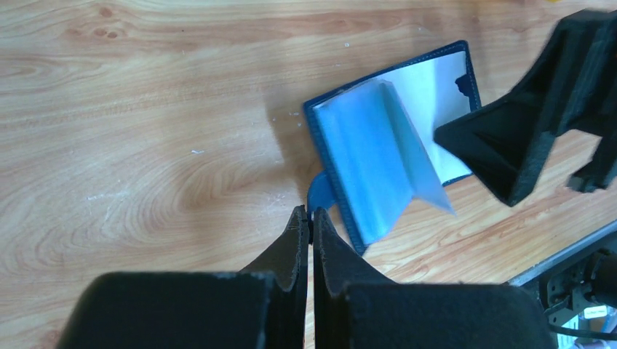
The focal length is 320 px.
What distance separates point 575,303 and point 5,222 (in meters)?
0.523

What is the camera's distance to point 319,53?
214 millimetres

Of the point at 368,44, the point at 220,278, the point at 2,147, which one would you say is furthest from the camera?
the point at 368,44

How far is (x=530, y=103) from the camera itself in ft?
0.516

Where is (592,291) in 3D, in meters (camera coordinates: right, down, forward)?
(0.329, 0.134, 0.367)

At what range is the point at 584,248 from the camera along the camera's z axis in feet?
1.247

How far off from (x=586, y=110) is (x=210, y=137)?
0.662ft

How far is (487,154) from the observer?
196mm

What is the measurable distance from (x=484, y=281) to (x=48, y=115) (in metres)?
0.369

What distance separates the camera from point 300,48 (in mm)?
209

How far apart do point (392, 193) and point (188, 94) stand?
136 mm

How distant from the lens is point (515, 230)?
1.066 feet

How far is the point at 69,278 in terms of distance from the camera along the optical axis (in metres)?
0.169

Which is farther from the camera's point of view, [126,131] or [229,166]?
[229,166]

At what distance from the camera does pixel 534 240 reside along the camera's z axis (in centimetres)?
34.1

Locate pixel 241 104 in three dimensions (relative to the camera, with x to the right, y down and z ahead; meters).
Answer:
(-0.046, -0.046, 0.196)

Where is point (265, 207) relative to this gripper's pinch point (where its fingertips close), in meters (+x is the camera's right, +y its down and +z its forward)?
(-0.031, 0.003, 0.061)

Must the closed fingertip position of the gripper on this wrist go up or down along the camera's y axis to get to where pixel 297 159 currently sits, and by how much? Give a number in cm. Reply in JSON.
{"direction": "up", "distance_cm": 3.0}

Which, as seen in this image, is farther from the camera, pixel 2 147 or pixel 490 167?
pixel 490 167

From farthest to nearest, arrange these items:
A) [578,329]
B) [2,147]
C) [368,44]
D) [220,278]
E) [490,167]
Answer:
[578,329]
[368,44]
[490,167]
[2,147]
[220,278]

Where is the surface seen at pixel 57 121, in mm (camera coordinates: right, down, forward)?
(-132, -29, 159)

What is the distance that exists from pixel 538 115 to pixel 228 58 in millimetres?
175

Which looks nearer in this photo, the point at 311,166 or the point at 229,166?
the point at 229,166

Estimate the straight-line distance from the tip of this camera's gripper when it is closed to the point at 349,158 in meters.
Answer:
0.049

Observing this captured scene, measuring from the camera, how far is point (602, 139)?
0.158 metres

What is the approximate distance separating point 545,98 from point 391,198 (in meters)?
0.093

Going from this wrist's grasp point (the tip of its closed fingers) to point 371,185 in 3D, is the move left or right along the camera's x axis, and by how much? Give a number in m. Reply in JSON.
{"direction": "right", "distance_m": 0.036}
